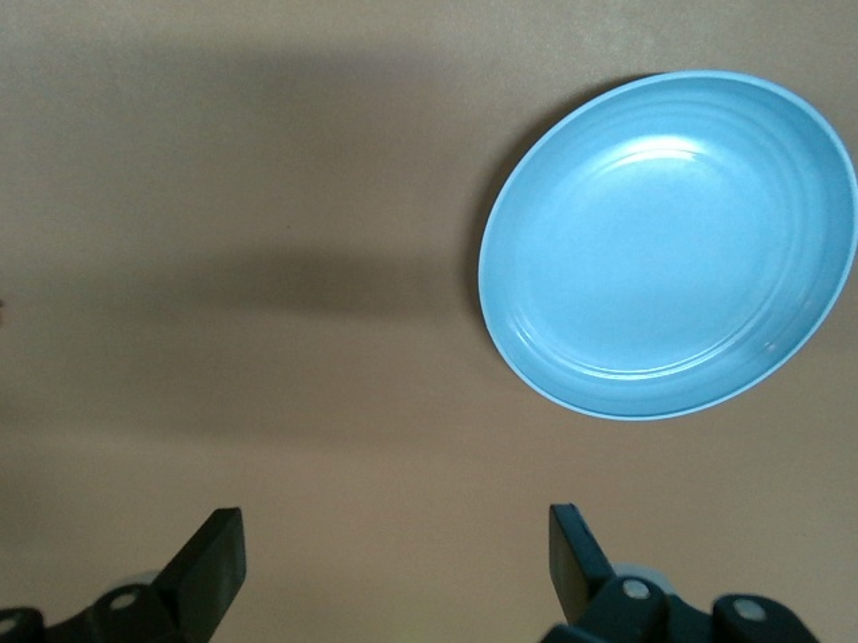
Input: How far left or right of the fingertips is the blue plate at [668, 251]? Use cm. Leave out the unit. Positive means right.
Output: 14.7
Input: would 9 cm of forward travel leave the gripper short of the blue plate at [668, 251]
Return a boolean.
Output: true
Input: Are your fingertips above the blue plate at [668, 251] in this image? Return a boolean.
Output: false
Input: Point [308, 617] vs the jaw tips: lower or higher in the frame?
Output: lower
